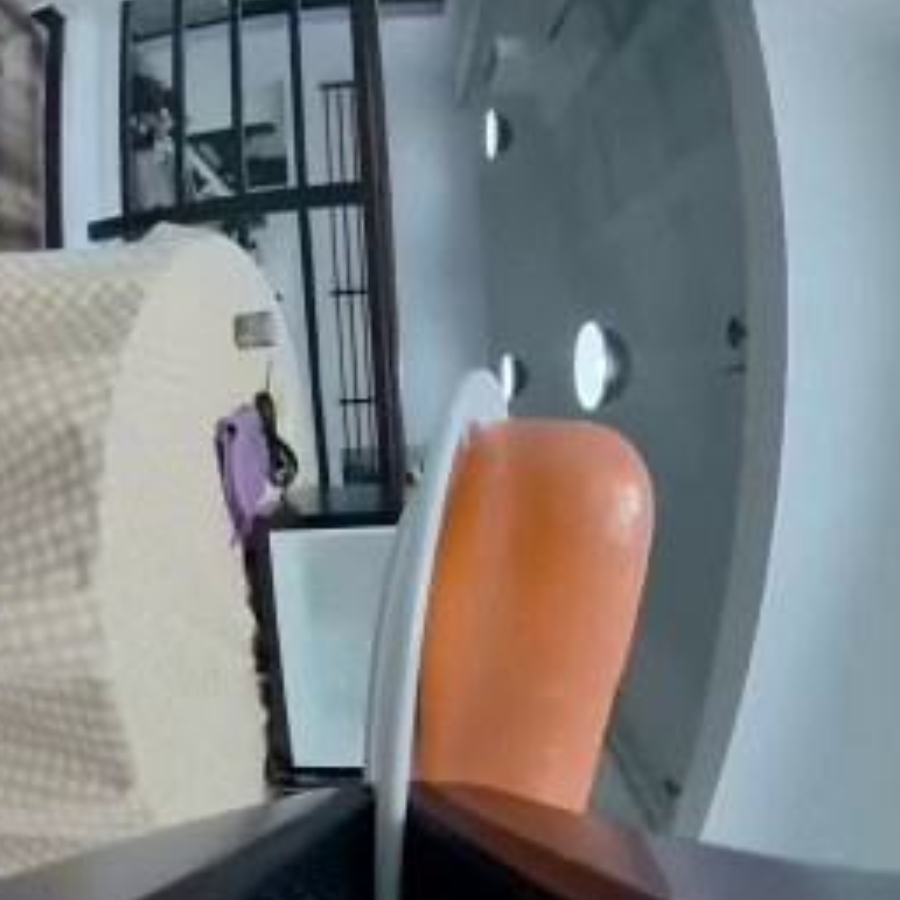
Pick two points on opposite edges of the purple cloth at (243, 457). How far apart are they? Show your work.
Real size ≈ 16.5 cm
Edge pixels: (243, 407), (243, 534)
Size in pixels = 534 - 407 = 127 px
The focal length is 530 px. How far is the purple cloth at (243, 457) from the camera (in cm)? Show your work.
Distance from the camera = focal length · real size / size in pixels = 530 · 16.5 / 127 = 68.9 cm
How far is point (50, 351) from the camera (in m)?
0.397
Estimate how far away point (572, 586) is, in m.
0.104
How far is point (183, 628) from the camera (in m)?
0.500
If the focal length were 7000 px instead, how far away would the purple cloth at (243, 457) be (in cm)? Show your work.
Distance from the camera = focal length · real size / size in pixels = 7000 · 16.5 / 127 = 909.4 cm
